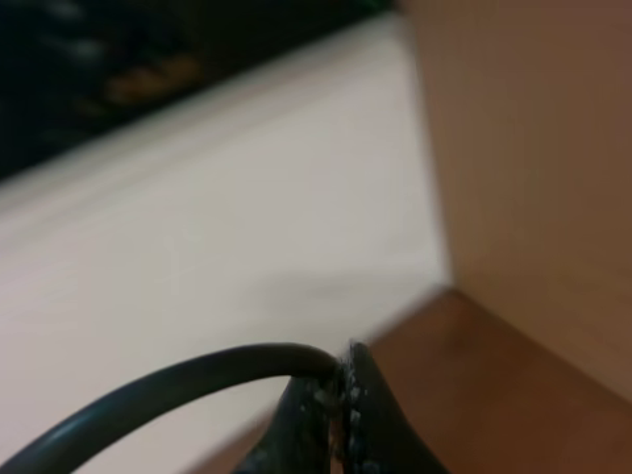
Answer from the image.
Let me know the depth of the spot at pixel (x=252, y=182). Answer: Roughly 429 mm.
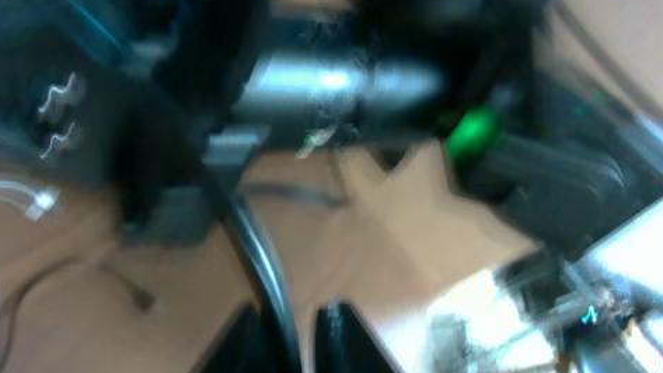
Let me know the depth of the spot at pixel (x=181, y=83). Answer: Roughly 119 mm.
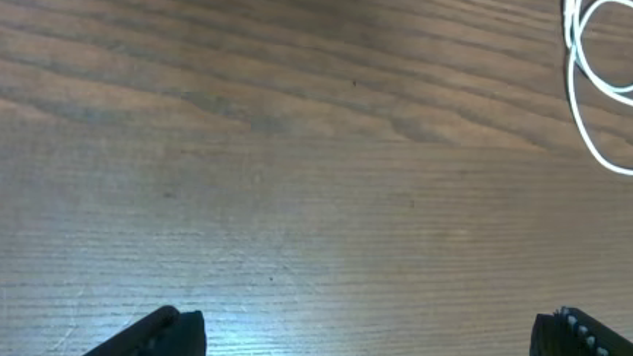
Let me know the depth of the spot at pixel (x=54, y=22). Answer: Roughly 232 mm.
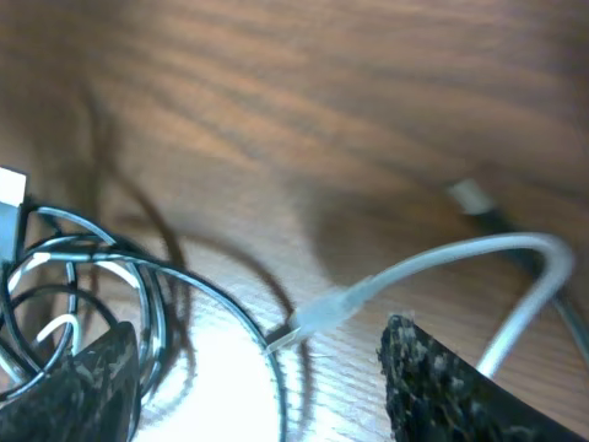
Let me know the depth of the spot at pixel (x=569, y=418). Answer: Roughly 143 mm.
